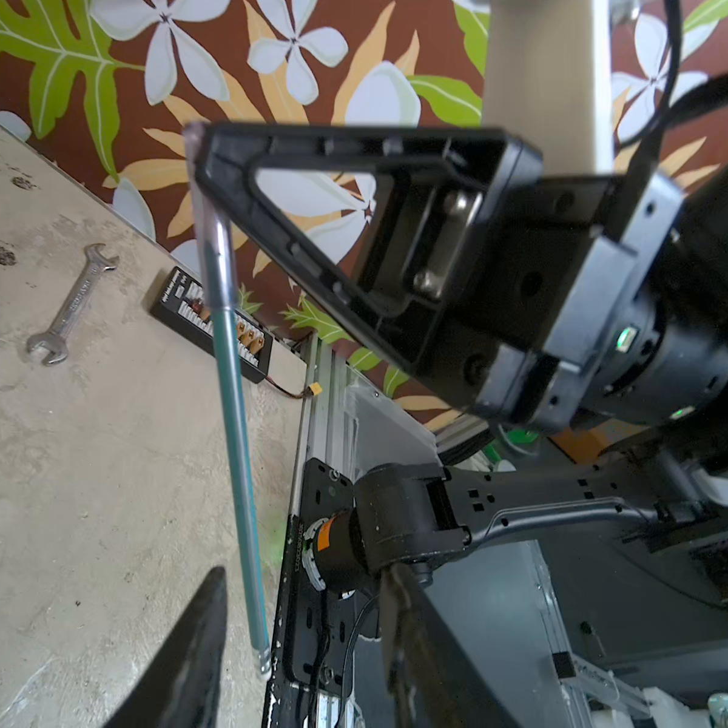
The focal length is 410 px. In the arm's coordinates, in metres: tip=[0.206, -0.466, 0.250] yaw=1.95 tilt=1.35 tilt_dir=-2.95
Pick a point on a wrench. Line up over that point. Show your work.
Wrench: pixel (99, 264)
Where the gripper would land: (26, 722)
Error right in the image ≈ -0.088 m (as if seen from straight overhead; perspective puts the point's pixel right of the landing spot)
Error up in the image ≈ 0.322 m
Image right, in the arm's axes = (cos(yaw), sin(yaw)) = (cos(1.95), sin(1.95)) = (-0.370, 0.929)
Image up, in the arm's axes = (-sin(yaw), cos(yaw)) = (-0.929, -0.370)
Move = error right · image right + error up · image up = -0.088 · (-0.370, 0.929) + 0.322 · (-0.929, -0.370) = (-0.267, -0.201) m
Target = tip + move = (0.206, -0.466) + (-0.267, -0.201) = (-0.061, -0.667) m
Length of the move = √((-0.267)² + (-0.201)²) = 0.334 m
Already lined up (within 0.02 m)? 0.334 ≥ 0.02, so no
